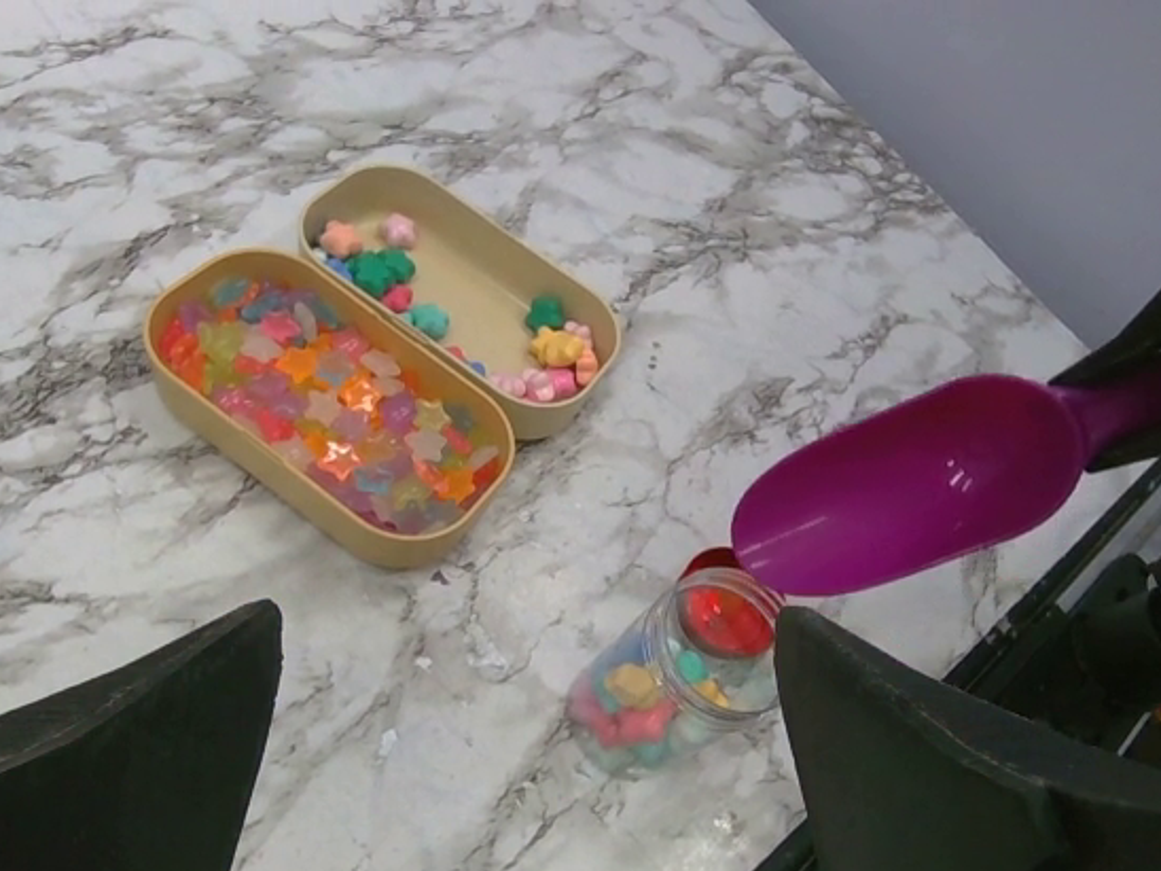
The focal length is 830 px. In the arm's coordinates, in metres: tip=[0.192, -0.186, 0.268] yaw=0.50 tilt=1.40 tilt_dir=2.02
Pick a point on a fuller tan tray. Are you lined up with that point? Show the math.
Fuller tan tray: pixel (367, 541)
Going straight down, the gripper lands at: (383, 839)
Offset right in the picture ≈ -0.024 m
Offset up in the picture ≈ 0.129 m
Picture right, in the arm's axes = (cos(yaw), sin(yaw)) = (cos(0.50), sin(0.50)) = (0.878, 0.479)
Picture up, in the arm's axes = (-sin(yaw), cos(yaw)) = (-0.479, 0.878)
Move = offset right × picture right + offset up × picture up = -0.024 × (0.878, 0.479) + 0.129 × (-0.479, 0.878) = (-0.083, 0.102) m
Target = tip + move = (0.192, -0.186) + (-0.083, 0.102) = (0.109, -0.084) m
Length of the move = √((-0.083)² + 0.102²) = 0.132 m
Lined up (within 0.02 m)? 0.132 ≥ 0.02, so no
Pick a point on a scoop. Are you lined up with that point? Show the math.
Scoop: pixel (954, 471)
Going straight down, the gripper lands at: (383, 839)
Offset right in the picture ≈ 0.169 m
Offset up in the picture ≈ 0.100 m
Picture right, in the arm's axes = (cos(yaw), sin(yaw)) = (cos(0.50), sin(0.50)) = (0.878, 0.479)
Picture up, in the arm's axes = (-sin(yaw), cos(yaw)) = (-0.479, 0.878)
Move = offset right × picture right + offset up × picture up = 0.169 × (0.878, 0.479) + 0.100 × (-0.479, 0.878) = (0.100, 0.169) m
Target = tip + move = (0.192, -0.186) + (0.100, 0.169) = (0.292, -0.017) m
Length of the move = √(0.100² + 0.169²) = 0.196 m
Lined up (within 0.02 m)? 0.196 ≥ 0.02, so no
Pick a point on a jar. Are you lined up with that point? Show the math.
Jar: pixel (687, 677)
Going straight down, the gripper lands at: (383, 839)
Offset right in the picture ≈ 0.106 m
Offset up in the picture ≈ 0.052 m
Picture right, in the arm's axes = (cos(yaw), sin(yaw)) = (cos(0.50), sin(0.50)) = (0.878, 0.479)
Picture up, in the arm's axes = (-sin(yaw), cos(yaw)) = (-0.479, 0.878)
Move = offset right × picture right + offset up × picture up = 0.106 × (0.878, 0.479) + 0.052 × (-0.479, 0.878) = (0.068, 0.096) m
Target = tip + move = (0.192, -0.186) + (0.068, 0.096) = (0.260, -0.090) m
Length of the move = √(0.068² + 0.096²) = 0.118 m
Lined up (within 0.02 m)? 0.118 ≥ 0.02, so no
